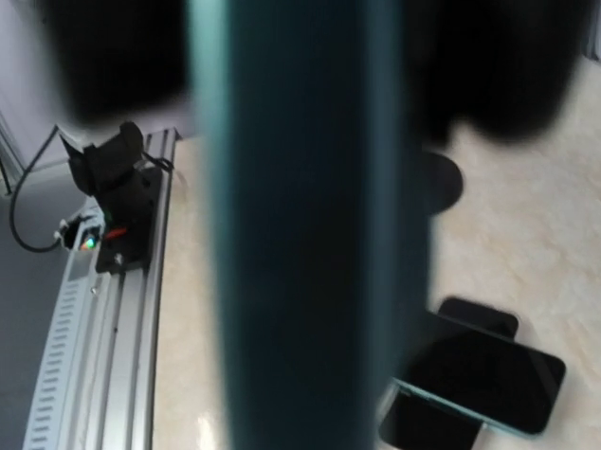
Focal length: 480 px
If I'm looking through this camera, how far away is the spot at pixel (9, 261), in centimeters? roughly 60.7 cm
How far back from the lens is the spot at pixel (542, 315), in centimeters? roughly 40.7 cm
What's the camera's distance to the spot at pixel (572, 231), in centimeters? roughly 47.0 cm
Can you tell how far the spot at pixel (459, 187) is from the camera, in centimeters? roughly 54.0 cm
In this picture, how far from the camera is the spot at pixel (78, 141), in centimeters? roughly 49.0 cm
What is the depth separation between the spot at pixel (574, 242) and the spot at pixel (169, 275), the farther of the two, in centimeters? roughly 7.7 cm
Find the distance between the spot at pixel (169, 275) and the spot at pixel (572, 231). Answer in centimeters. roughly 44.3 cm
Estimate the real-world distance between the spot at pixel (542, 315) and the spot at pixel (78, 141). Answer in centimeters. roughly 49.7 cm
